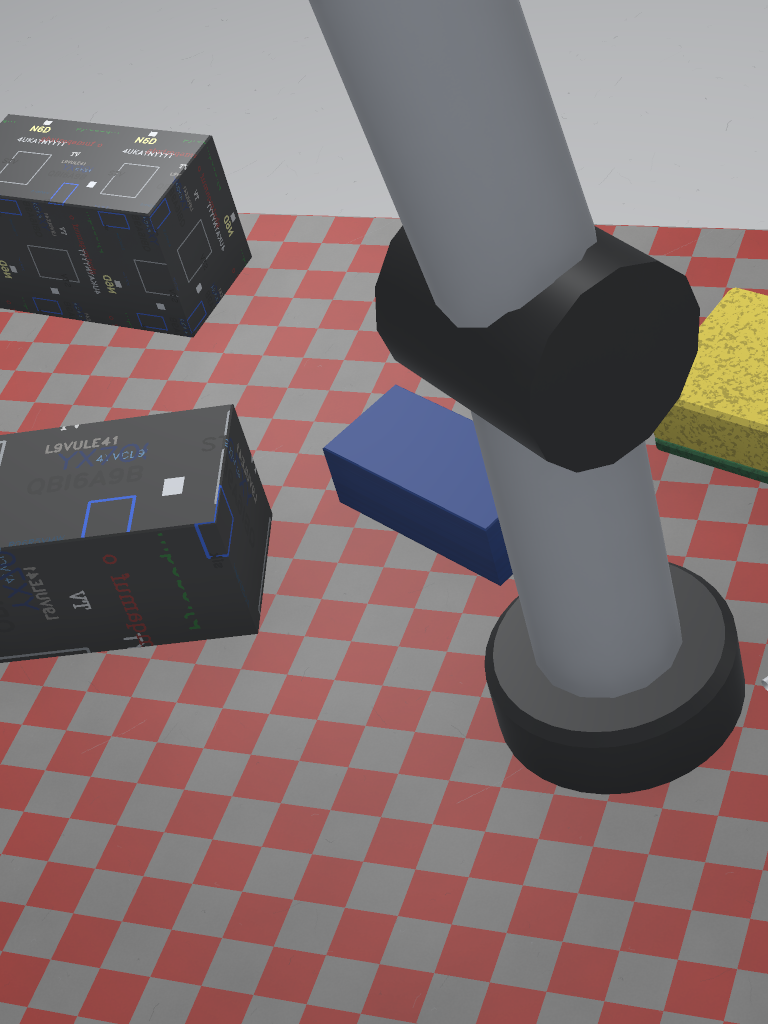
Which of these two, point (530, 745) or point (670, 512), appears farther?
point (670, 512)

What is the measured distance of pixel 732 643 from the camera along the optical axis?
2.714ft

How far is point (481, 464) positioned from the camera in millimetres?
923

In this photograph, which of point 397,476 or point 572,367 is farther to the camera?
point 397,476

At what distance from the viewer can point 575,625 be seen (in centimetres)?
79.4

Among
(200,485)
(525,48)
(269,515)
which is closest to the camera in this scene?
(525,48)

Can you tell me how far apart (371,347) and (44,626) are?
21.4 cm

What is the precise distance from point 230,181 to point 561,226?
1658 millimetres

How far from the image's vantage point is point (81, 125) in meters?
1.094

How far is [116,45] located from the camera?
8.344ft

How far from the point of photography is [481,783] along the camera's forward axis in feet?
2.784

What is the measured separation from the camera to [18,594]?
0.919m

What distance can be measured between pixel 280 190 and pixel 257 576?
138.0 centimetres

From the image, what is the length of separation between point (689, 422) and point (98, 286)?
0.312 meters

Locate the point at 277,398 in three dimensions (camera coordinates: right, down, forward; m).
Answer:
(-0.049, -0.052, 1.034)

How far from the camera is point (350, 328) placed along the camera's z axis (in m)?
1.059

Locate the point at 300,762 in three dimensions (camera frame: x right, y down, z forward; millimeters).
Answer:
(-32, 97, 875)
